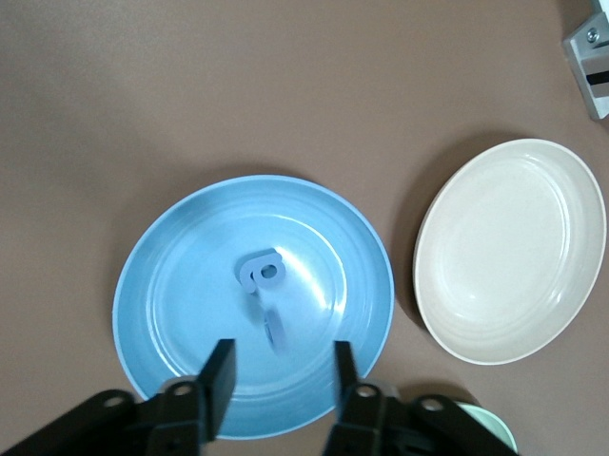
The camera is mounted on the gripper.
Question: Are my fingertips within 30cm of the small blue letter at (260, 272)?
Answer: yes

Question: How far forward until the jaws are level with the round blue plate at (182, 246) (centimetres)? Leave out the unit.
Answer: 8.8

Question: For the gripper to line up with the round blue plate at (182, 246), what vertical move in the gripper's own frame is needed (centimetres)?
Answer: 4.5 up

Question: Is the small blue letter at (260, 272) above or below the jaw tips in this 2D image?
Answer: above

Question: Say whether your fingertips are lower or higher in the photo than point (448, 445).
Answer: higher

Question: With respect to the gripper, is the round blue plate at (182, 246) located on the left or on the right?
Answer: left

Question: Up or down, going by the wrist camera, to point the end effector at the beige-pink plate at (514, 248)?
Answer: up

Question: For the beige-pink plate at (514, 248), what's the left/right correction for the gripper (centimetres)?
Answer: 19.8 right

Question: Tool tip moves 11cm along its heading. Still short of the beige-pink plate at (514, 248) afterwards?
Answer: yes

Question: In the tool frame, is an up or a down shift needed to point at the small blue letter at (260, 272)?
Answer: up

